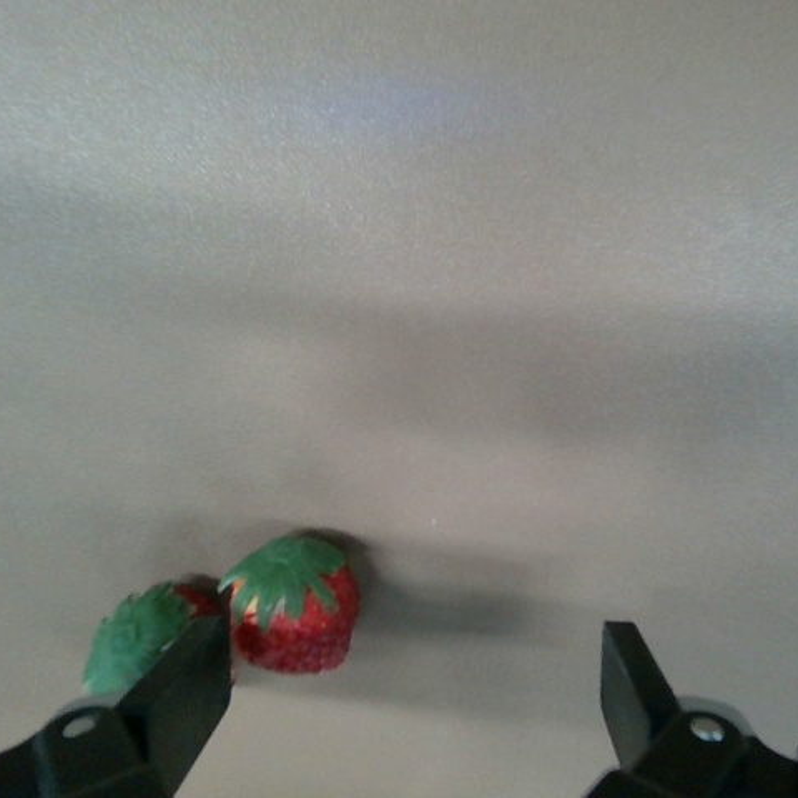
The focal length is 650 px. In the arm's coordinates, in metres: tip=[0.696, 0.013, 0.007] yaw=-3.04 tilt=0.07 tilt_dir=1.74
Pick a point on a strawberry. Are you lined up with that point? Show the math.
Strawberry: at (296, 597)
Where the gripper would land: (423, 618)
Gap right in the image ≈ -0.027 m
Gap up in the image ≈ 0.019 m
Image right, in the arm's axes = (cos(yaw), sin(yaw)) = (cos(-3.04), sin(-3.04)) = (-0.995, -0.101)
Image up, in the arm's axes = (-sin(yaw), cos(yaw)) = (0.101, -0.995)
Move = gap right × image right + gap up × image up = -0.027 × (-0.995, -0.101) + 0.019 × (0.101, -0.995) = (0.029, -0.016) m
Target = tip + move = (0.696, 0.013) + (0.029, -0.016) = (0.725, -0.003) m
Length of the move = √(0.029² + (-0.016)²) = 0.033 m
Lined up (within 0.02 m)? 0.033 ≥ 0.02, so no
